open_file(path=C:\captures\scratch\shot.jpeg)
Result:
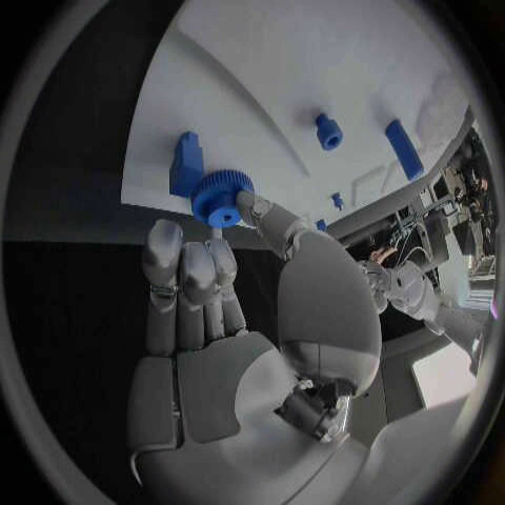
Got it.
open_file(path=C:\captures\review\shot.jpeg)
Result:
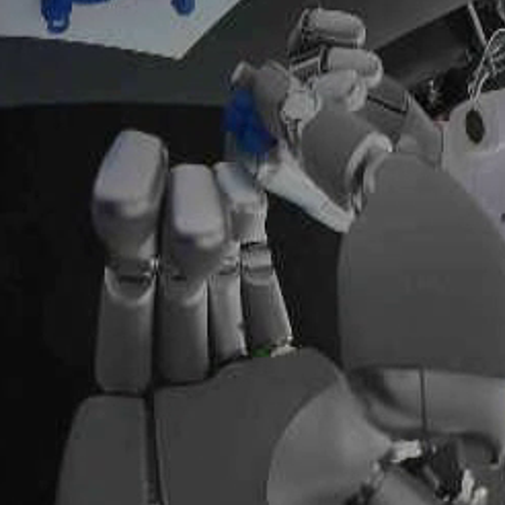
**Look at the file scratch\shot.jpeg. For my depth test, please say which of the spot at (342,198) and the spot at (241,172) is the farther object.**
the spot at (342,198)

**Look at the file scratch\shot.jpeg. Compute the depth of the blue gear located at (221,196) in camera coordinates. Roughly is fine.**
113 mm

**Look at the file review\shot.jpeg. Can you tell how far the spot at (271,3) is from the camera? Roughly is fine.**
253 mm

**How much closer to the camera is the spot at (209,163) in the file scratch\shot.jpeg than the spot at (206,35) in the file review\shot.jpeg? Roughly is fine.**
174 mm

